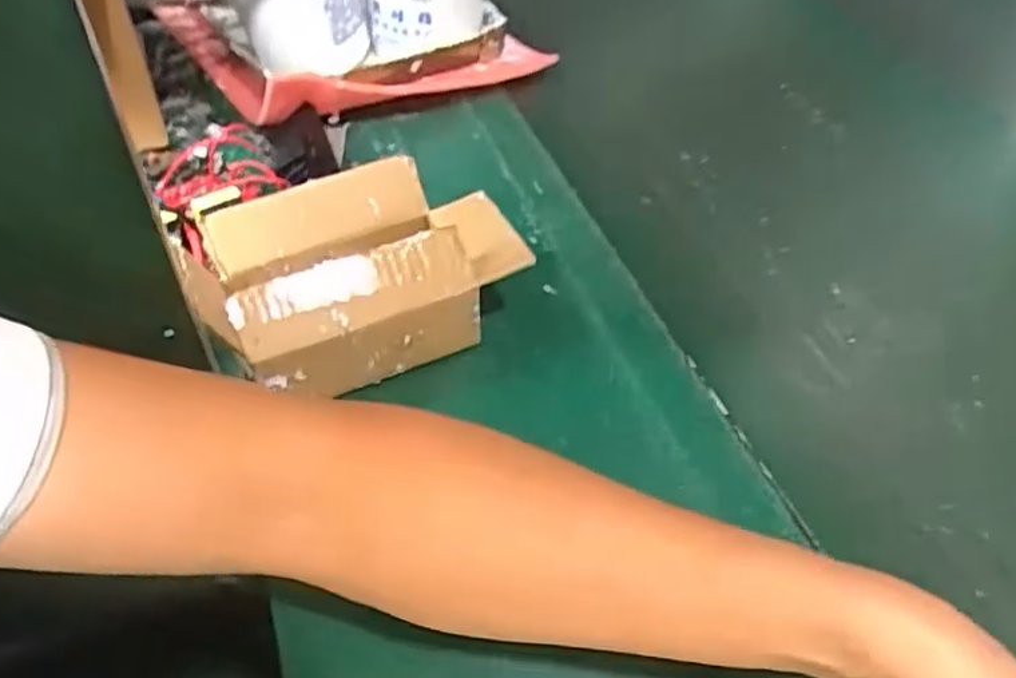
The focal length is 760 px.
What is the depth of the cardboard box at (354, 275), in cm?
48.1
